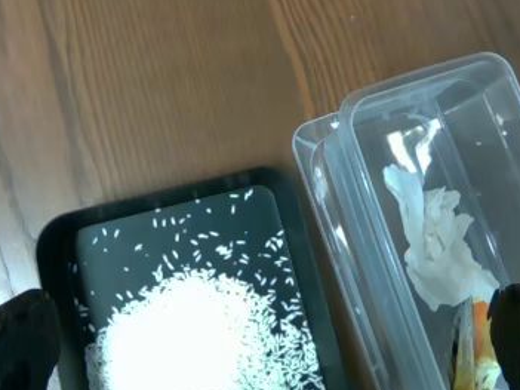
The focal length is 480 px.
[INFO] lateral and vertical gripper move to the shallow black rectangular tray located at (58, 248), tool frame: left 16.0 centimeters / down 15.8 centimeters
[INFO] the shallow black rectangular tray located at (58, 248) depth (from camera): 36.1 centimeters
